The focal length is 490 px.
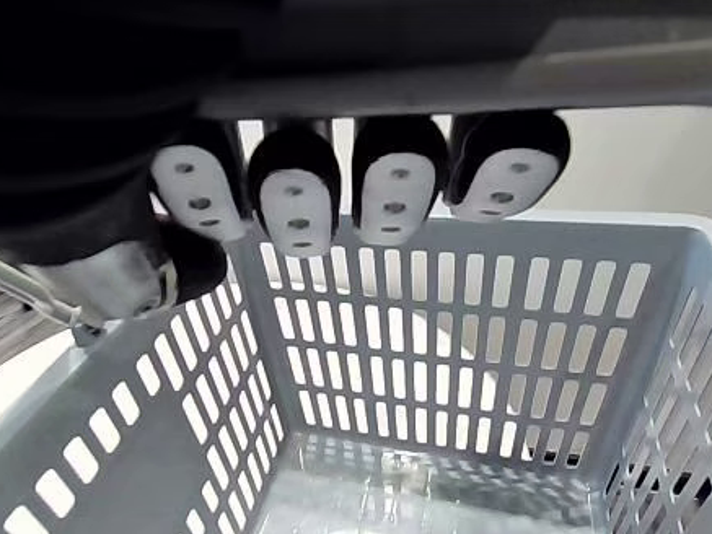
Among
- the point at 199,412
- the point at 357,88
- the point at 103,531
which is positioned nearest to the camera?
the point at 357,88

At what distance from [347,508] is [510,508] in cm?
10.2

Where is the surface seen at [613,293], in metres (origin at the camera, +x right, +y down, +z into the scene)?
(0.127, 0.013, 0.260)

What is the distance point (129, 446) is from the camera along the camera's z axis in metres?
0.206

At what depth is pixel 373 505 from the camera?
33.0 cm

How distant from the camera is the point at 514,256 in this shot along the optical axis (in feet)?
0.851

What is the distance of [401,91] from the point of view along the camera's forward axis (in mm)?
61

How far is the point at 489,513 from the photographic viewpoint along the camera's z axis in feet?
1.051

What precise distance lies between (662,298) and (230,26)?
0.847 ft

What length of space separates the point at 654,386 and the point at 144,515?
0.843 feet

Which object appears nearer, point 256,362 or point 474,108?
point 474,108

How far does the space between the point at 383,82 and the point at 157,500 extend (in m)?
0.232

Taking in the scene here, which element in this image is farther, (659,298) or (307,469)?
(307,469)

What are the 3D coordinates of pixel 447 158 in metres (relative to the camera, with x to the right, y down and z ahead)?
(0.015, -0.018, 0.084)

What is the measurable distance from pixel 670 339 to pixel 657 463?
6.0 cm

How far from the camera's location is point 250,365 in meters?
0.319

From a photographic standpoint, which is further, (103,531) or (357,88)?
(103,531)

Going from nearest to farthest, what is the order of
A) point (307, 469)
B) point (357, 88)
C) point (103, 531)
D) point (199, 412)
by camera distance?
1. point (357, 88)
2. point (103, 531)
3. point (199, 412)
4. point (307, 469)

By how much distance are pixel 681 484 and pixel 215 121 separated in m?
0.267

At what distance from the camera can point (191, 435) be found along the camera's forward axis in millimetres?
253

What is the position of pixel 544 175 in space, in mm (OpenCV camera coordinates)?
(31, -15, 84)

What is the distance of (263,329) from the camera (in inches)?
12.73

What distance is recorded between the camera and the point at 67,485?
171 mm
